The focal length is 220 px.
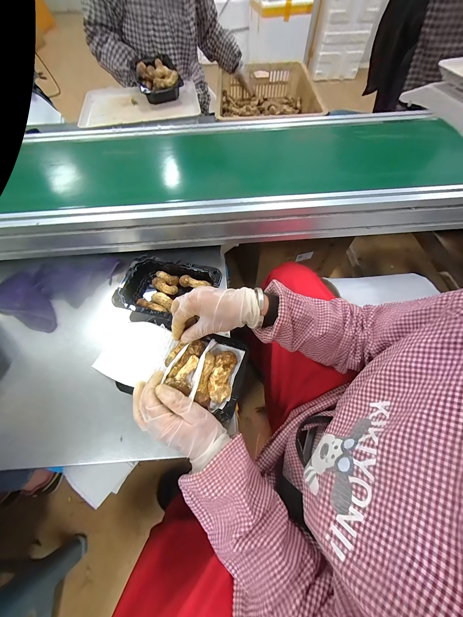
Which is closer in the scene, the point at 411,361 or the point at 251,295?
the point at 411,361

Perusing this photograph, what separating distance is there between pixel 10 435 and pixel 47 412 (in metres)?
0.050

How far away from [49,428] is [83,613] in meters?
0.613

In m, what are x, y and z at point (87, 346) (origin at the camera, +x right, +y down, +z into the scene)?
(-0.269, 0.071, 0.412)

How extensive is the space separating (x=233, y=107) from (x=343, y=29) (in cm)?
176.6

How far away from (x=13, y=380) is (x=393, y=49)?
1.469m

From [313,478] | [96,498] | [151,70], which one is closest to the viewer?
[313,478]

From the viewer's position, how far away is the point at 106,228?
40.9cm

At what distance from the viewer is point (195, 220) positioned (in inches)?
16.25

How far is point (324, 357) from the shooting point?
14.35 inches

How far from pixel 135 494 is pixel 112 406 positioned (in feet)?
1.828

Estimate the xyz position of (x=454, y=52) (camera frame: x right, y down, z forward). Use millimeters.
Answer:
(775, -890, 767)

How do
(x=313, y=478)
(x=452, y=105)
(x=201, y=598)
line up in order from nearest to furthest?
(x=313, y=478) < (x=201, y=598) < (x=452, y=105)

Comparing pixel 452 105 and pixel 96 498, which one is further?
pixel 452 105

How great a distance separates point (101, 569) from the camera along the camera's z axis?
596 millimetres

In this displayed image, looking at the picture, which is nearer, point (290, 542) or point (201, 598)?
point (290, 542)

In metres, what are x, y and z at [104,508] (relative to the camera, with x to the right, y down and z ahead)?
(-0.383, 0.602, 0.666)

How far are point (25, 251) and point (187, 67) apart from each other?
3.004ft

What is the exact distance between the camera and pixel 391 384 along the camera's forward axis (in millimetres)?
231

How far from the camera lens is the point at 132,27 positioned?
711mm

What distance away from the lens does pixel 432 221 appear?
44.7 cm

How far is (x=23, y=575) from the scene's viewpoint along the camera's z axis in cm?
51.0

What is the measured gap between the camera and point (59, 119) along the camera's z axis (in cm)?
94.7
